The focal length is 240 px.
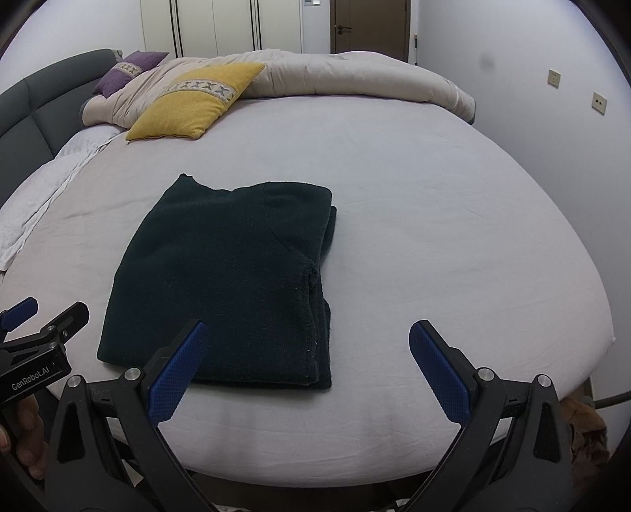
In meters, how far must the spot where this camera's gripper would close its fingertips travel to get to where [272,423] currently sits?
0.081

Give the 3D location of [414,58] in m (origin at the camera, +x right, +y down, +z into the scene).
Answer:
(1.137, -2.193, 1.850)

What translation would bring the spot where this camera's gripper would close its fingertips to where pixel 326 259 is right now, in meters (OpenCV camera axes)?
(0.012, -0.033, 0.093)

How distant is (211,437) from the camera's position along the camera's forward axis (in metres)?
0.122

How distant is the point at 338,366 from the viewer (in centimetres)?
15.9

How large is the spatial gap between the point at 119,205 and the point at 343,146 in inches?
16.53

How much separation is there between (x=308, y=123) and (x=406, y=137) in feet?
0.702

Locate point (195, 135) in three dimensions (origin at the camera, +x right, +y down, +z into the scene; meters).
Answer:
(-0.270, -0.279, 0.471)

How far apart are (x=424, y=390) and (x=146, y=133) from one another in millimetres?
798

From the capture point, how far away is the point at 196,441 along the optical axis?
0.119 m

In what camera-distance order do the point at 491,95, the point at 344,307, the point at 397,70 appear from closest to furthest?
the point at 344,307, the point at 397,70, the point at 491,95

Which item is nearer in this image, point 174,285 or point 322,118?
point 174,285

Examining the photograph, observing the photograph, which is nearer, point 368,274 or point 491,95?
point 368,274

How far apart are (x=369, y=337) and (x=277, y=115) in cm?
57.4

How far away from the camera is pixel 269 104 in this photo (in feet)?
2.030

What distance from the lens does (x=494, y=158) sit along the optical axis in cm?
37.5

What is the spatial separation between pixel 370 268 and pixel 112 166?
708mm

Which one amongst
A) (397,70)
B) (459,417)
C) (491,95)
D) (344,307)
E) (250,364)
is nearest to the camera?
(459,417)

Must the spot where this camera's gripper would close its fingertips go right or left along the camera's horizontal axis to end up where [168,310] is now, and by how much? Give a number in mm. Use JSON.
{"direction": "left", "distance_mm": 108}

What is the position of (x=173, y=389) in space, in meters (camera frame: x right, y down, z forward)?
(-0.053, 0.052, 0.072)

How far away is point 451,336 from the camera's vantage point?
164mm

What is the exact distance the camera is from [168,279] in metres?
0.169

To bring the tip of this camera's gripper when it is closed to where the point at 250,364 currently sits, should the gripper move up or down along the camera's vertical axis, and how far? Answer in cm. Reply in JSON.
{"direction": "down", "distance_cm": 3.1}

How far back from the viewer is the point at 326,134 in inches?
17.22

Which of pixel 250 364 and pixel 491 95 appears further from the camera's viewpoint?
pixel 491 95

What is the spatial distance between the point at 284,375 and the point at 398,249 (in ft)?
0.523

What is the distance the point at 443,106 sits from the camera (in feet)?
2.108
